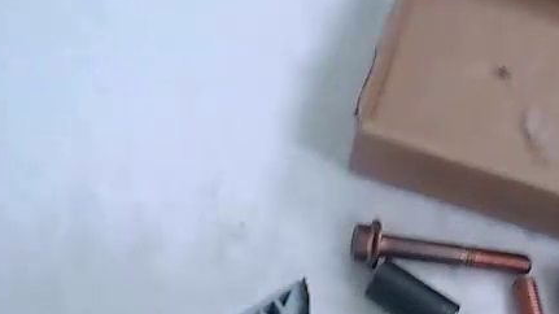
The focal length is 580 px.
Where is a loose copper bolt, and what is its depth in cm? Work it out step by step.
Location: (439, 251)
Endpoints: (351, 240), (522, 253)
Apparent size = sqrt((522 - 351)^2 + (253 - 240)^2) = 171 px
Actual size ≈ 7.4 cm
Distance from the camera = focal length * actual size / apparent size = 580 * 7.4 / 171 = 25.1 cm
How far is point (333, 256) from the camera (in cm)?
24.5
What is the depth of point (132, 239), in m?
0.239
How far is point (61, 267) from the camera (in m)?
0.230
